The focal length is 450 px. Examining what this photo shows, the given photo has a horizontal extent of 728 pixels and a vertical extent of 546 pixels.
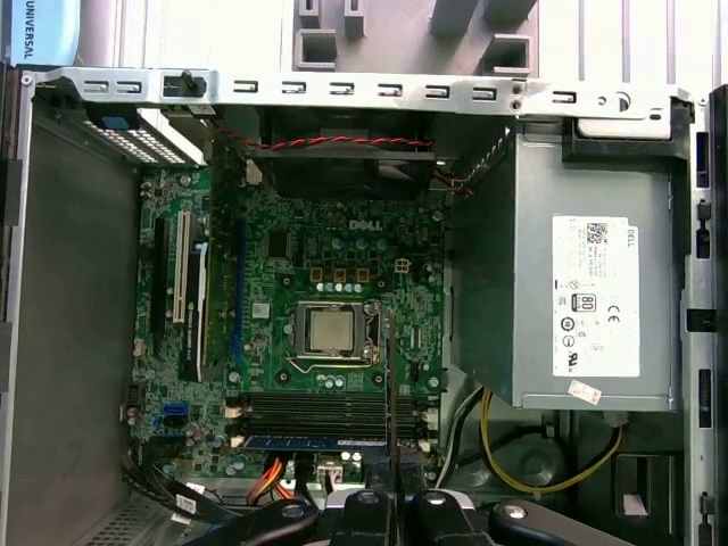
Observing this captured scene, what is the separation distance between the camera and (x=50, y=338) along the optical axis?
26.4cm

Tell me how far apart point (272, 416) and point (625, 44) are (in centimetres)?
43.4

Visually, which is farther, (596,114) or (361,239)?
(361,239)

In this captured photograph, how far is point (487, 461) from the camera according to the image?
32.9 centimetres

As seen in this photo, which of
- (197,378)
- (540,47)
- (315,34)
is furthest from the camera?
(540,47)

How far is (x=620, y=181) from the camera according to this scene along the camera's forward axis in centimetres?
22.1

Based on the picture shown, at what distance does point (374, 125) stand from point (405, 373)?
20.3 centimetres

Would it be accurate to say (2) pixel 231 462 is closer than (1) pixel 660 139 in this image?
No

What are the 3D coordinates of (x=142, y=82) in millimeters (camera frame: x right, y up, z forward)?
(-100, 90, 205)

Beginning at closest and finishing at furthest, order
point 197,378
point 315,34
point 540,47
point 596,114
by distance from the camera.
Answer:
point 596,114, point 197,378, point 315,34, point 540,47

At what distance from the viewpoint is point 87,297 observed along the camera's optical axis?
0.298 meters

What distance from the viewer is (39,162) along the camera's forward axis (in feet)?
0.830

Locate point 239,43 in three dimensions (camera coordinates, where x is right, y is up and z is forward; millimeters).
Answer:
(-105, 202, 386)

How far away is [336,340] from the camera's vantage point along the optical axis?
0.351 m

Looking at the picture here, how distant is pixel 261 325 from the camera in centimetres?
35.6

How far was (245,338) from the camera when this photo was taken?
0.355 meters

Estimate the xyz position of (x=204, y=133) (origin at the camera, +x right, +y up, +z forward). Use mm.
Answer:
(-98, 89, 279)

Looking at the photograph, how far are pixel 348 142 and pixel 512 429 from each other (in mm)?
270

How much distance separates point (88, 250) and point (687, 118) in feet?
1.159

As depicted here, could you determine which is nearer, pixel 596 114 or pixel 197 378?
pixel 596 114

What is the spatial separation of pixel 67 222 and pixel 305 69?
0.204 metres

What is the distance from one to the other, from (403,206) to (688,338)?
0.698ft

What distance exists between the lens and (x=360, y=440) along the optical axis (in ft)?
1.107
